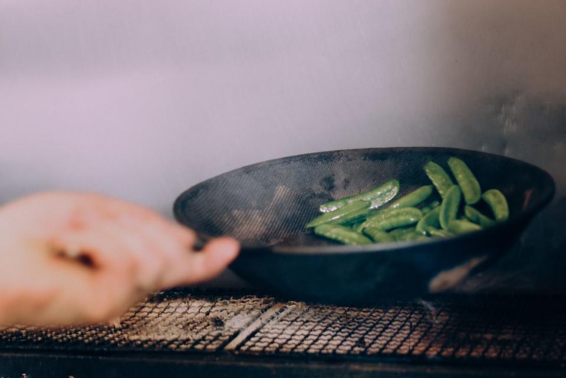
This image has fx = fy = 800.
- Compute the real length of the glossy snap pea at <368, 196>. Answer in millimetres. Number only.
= 70
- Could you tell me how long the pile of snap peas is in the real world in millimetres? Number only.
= 164
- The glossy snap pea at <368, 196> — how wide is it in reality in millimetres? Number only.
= 14
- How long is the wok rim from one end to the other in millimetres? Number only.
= 251
